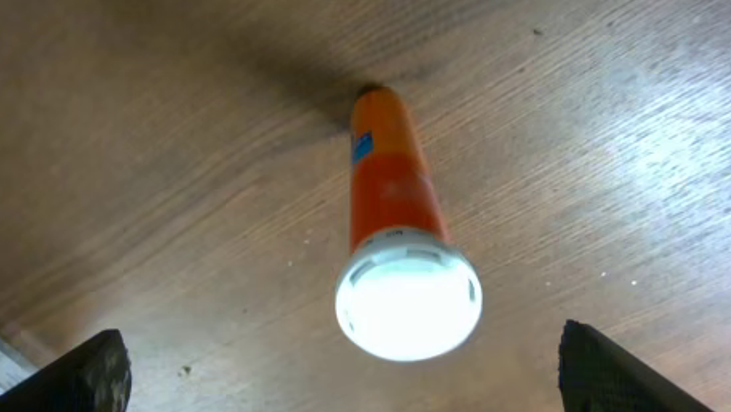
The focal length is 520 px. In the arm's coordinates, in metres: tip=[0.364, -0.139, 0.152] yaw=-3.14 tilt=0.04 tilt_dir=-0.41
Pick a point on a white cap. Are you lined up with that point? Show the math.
White cap: pixel (409, 289)
Where the gripper would land: (340, 104)
Error right in the image ≈ 0.019 m
Error up in the image ≈ -0.003 m
Image right, in the arm's axes = (cos(yaw), sin(yaw)) = (cos(-3.14), sin(-3.14)) = (-1.000, -0.002)
Image up, in the arm's axes = (-sin(yaw), cos(yaw)) = (0.002, -1.000)
Move = error right × image right + error up × image up = 0.019 × (-1.000, -0.002) + (-0.003) × (0.002, -1.000) = (-0.019, 0.003) m
New position = tip + move = (0.364, -0.139) + (-0.019, 0.003) = (0.345, -0.136) m
Length of the move = √((-0.019)² + 0.003²) = 0.019 m
Lined up (within 0.02 m)? 0.019 < 0.02, so yes
